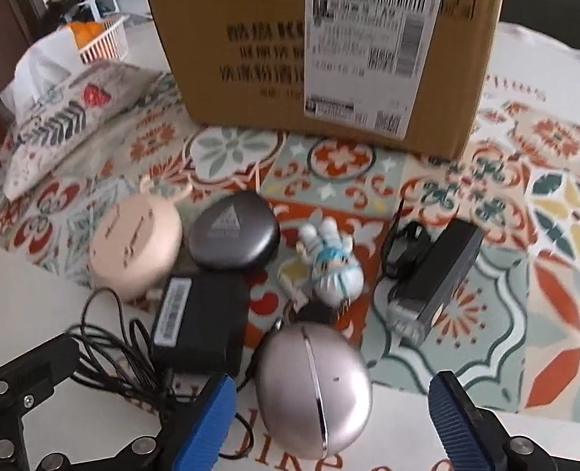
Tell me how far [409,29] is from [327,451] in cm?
21.9

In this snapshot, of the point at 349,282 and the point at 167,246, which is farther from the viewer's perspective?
the point at 167,246

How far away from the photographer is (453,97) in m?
0.184

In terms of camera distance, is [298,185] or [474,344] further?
[298,185]

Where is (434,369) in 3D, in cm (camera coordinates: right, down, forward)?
(7.3, 6.7, 15.2)

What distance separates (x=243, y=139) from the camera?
0.924 feet

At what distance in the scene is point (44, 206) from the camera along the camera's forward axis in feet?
0.988

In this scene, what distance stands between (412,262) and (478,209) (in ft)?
0.268

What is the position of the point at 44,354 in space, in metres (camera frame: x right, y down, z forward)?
(-0.097, 0.040, 0.102)

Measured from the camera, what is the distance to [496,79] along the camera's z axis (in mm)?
303

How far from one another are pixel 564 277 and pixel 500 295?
5.3cm

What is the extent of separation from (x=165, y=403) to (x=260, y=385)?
0.050 m

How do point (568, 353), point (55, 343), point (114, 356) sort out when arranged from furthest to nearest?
point (114, 356), point (568, 353), point (55, 343)

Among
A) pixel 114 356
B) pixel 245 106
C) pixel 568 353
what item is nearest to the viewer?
pixel 568 353

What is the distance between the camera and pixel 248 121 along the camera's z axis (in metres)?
0.274

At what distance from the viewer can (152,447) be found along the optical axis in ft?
0.224

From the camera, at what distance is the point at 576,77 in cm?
31.2

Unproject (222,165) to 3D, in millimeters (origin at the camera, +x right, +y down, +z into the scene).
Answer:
(-54, -56, 266)

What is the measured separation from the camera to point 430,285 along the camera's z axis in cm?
15.1

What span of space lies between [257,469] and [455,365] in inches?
4.50

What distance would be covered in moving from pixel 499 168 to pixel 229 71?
0.706 ft

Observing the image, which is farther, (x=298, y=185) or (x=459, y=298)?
(x=298, y=185)

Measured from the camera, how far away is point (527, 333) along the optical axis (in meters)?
0.152
